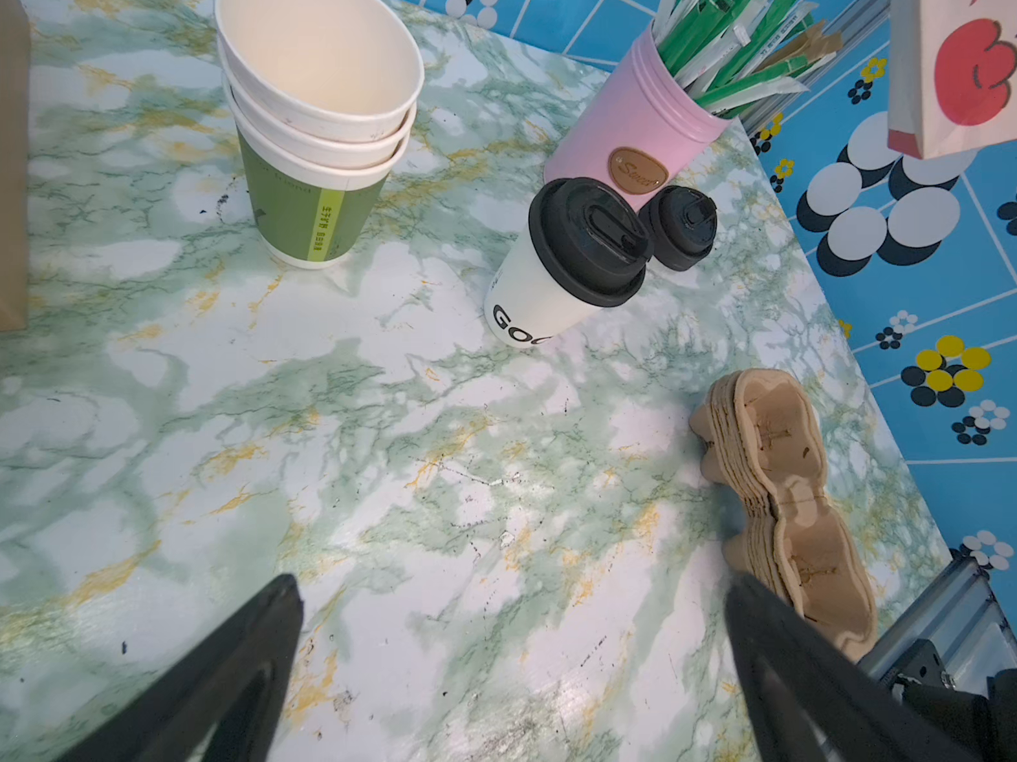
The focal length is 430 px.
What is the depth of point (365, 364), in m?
0.300
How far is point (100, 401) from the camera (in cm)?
22.7
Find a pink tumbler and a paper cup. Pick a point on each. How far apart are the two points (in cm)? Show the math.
Pink tumbler: at (642, 130), depth: about 35.8 cm
Paper cup: at (318, 52), depth: about 23.7 cm
Gap in the image plane: about 21.5 cm
Depth gap = 35.8 - 23.7 = 12.1 cm
Total distance = sqrt(gap in the image plane^2 + depth gap^2) = sqrt(21.5^2 + 12.1^2) = 24.7 cm
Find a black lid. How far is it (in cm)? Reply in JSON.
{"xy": [590, 238], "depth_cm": 26.9}
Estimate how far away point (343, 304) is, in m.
0.308
